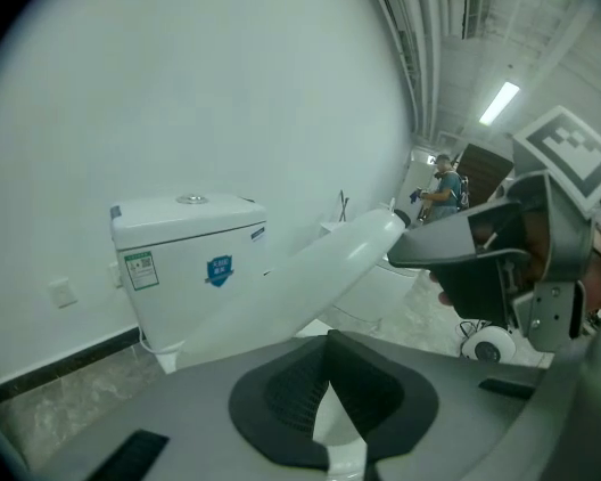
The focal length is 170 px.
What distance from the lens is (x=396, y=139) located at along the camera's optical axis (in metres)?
2.38

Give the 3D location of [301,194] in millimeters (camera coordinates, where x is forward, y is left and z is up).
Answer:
(1148, 0, 312)

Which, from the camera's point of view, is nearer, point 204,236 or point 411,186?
point 204,236

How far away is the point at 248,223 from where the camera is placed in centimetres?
39.5

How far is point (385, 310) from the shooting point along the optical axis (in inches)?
37.45

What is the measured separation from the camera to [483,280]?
86 millimetres

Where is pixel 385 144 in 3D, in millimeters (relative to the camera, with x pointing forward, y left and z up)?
(2052, -1138, 1367)

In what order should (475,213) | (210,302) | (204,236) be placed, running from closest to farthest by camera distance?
(475,213) < (204,236) < (210,302)

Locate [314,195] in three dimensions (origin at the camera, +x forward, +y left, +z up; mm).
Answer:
(1282, -103, 342)

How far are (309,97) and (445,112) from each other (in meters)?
3.26

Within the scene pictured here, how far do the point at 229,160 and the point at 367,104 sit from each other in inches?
55.89

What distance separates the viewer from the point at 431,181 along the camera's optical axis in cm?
382.1

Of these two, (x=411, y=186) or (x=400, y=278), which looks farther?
(x=411, y=186)

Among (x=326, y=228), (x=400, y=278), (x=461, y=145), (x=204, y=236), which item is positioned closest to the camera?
(x=204, y=236)

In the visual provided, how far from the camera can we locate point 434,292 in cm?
153.1

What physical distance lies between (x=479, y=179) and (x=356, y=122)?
163.63 inches

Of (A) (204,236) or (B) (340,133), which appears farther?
(B) (340,133)

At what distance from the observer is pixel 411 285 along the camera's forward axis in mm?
869

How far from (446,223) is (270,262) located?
1.14 meters

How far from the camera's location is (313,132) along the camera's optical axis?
0.99 metres

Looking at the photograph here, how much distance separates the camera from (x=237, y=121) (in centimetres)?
62.4

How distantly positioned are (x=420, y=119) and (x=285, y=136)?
10.997ft

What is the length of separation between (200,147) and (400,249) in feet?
2.39
